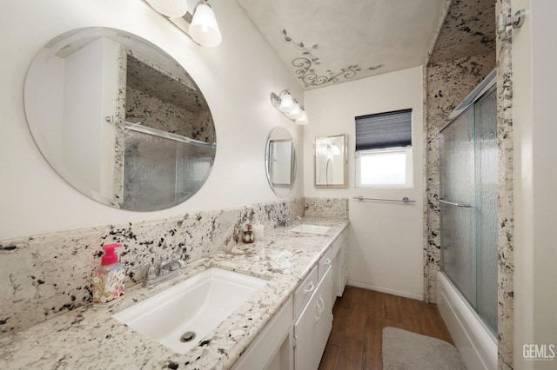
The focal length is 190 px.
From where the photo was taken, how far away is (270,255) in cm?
106

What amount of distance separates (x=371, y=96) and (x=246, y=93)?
5.15 feet

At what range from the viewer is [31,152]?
0.54 metres

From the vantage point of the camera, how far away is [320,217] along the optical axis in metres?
2.43

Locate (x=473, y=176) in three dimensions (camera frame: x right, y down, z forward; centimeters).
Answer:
(137, -6, 133)

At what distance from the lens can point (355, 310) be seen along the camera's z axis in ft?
6.07

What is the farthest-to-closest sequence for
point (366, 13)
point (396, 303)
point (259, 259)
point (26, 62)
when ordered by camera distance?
point (396, 303), point (366, 13), point (259, 259), point (26, 62)

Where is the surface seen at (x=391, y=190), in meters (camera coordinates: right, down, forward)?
(1.26, 0.06, 2.10)

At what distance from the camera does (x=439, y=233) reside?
1928 millimetres

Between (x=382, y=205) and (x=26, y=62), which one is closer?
(x=26, y=62)

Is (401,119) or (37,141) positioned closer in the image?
(37,141)

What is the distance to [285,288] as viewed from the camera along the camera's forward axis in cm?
72

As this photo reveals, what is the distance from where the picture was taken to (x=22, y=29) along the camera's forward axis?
53 cm

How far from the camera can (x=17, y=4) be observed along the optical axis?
20.6 inches

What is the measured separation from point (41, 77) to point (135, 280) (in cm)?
73

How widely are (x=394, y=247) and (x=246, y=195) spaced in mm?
1773

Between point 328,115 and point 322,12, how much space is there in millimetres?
1121

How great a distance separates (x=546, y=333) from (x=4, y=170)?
165cm

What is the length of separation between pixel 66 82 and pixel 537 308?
1666 mm

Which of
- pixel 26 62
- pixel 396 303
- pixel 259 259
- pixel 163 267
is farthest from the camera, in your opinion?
pixel 396 303

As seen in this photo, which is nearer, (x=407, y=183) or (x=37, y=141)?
(x=37, y=141)

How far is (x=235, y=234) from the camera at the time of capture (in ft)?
4.16

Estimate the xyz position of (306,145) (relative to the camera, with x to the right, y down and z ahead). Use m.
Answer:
(0.38, -0.53, 2.52)
